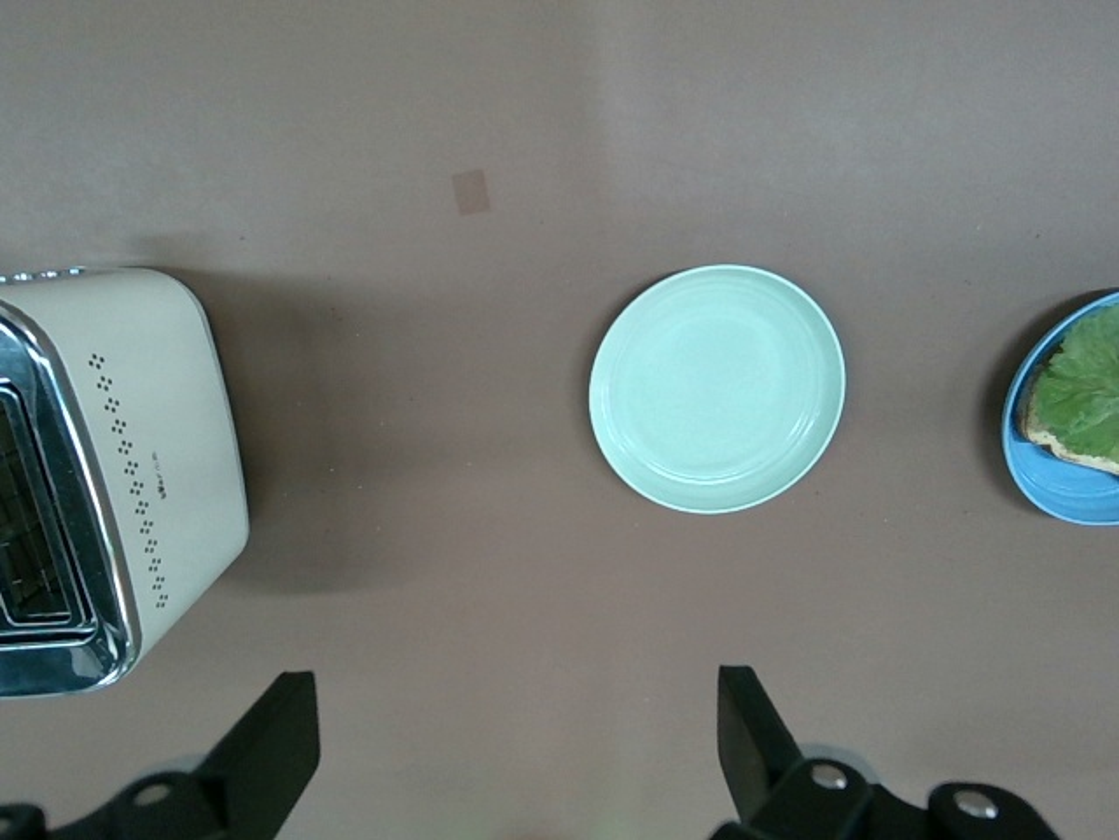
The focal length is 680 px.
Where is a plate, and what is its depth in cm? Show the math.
Pixel: (717, 375)
Edges: (590, 390), (843, 390)
Size in pixels = 843 - 590 = 253 px
True size ~ 20.1 cm
Depth = focal length * true size / size in pixels = 680 * 20.1 / 253 = 54.0 cm
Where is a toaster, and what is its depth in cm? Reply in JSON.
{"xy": [123, 489], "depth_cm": 39.9}
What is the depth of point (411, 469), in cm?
56.8
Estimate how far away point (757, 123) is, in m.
0.488
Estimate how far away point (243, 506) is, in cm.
54.9
